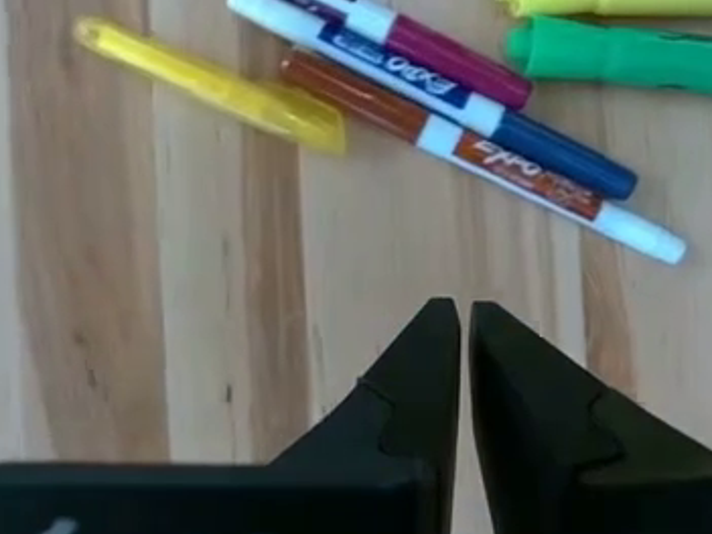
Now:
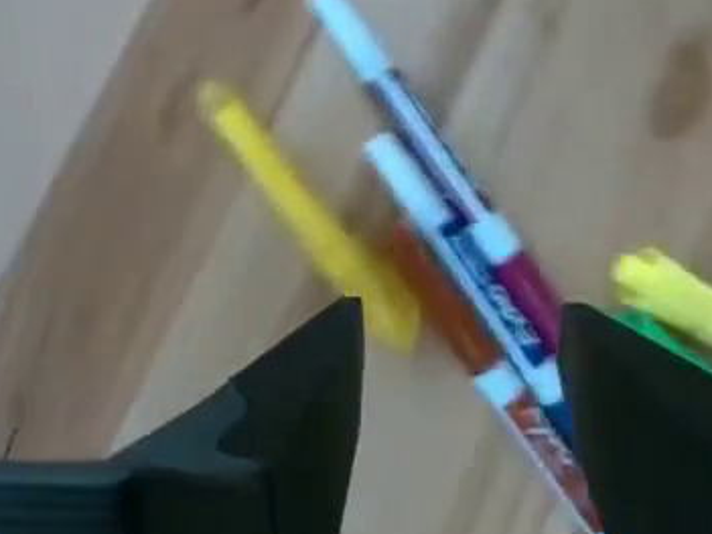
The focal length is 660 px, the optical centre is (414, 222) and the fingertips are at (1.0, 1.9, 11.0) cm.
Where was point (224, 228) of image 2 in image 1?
[157, 128]
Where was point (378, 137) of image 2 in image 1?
out of view
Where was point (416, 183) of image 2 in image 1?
[282, 10]
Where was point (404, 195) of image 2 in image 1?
[278, 25]
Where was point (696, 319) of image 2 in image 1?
out of view
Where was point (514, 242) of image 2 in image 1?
[387, 14]
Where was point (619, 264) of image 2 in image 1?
out of view
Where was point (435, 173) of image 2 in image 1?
out of view
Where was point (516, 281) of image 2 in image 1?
[407, 43]
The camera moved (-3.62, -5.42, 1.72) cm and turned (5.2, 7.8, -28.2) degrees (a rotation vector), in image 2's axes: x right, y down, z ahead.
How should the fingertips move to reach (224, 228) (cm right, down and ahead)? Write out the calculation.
In image 1: (157, 128)
Lens distortion: small
Without the rotation = (157, 128) rotated by (-5.2, -7.8, 28.2) degrees = (122, 46)
Parallax in y = 46 - 228 = -182 px
Pixels from centre = 46 - 222 = -176 px
Depth = (focal length * move down - pixels from centre * move ahead) / parallax = (660 * (-5.42) - (-176) * 1.72) / (-182) = (-3577.2 - (-302.72)) / (-182) = -3274.48 / (-182) = 18.0 cm
Right of the camera = (x - centre x) * depth / focal length = (224 - 414) * 18.0 / 660 = -5.2 cm
Down from the camera = (y - centre y) * depth / focal length = (228 - 222) * 18.0 / 660 = 0.2 cm
From the fingertips = (right, down, depth) - fingertips = (-5.2, 0.2, 18.0) - (1.0, 1.9, 11.0) = (-6.2, -1.7, 7.0) cm
Would the fingertips close on that exact spot? no
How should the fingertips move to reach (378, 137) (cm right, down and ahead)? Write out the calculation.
In image 1: out of view, so can't triangulate
Depth by eye ≈ 18.3 cm
Right of the camera = (x - centre x) * depth / focal length = (378 - 414) * 18.3 / 660 = -1.0 cm
Down from the camera = (y - centre y) * depth / focal length = (137 - 222) * 18.3 / 660 = -2.4 cm
From the fingertips = (right, down, depth) - fingertips = (-1.0, -2.4, 18.3) - (1.0, 1.9, 11.0) = (-2.0, -4.3, 7.3) cm
Would the fingertips close on that exact spot? no
